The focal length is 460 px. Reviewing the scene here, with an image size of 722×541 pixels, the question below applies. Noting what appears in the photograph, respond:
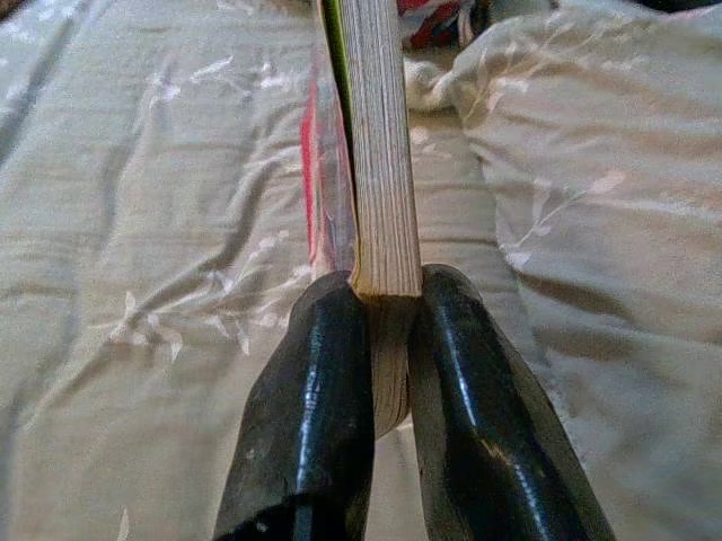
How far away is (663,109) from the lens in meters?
0.35

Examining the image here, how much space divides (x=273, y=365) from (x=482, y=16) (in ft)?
2.07

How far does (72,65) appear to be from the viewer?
0.58 metres

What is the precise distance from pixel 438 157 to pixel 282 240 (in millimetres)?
192

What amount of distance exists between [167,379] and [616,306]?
306 millimetres

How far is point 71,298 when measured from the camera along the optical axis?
368mm

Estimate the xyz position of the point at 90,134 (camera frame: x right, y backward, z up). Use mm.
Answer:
(-300, -499, 151)

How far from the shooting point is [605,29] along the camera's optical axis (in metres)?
0.41

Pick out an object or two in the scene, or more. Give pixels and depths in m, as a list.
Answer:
- book (375, 170): 0.087 m

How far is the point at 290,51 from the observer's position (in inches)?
23.67

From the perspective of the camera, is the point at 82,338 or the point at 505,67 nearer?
the point at 82,338

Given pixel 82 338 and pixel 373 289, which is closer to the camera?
pixel 373 289

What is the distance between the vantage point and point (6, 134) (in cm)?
49.2

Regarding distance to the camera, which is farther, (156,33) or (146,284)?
(156,33)

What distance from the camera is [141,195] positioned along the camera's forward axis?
0.45 metres

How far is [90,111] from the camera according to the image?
52.4cm

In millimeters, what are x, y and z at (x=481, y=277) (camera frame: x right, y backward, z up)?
(105, -380, -8)

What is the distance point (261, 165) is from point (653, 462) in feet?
1.35
